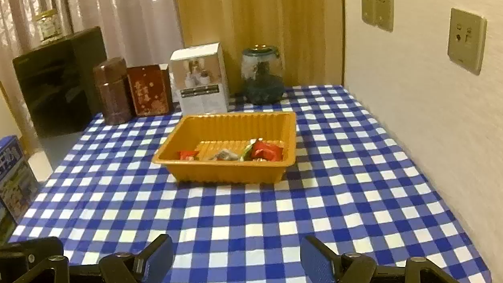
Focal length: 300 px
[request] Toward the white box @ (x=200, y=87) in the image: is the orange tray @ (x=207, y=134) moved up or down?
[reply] up
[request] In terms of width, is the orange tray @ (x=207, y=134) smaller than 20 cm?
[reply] no
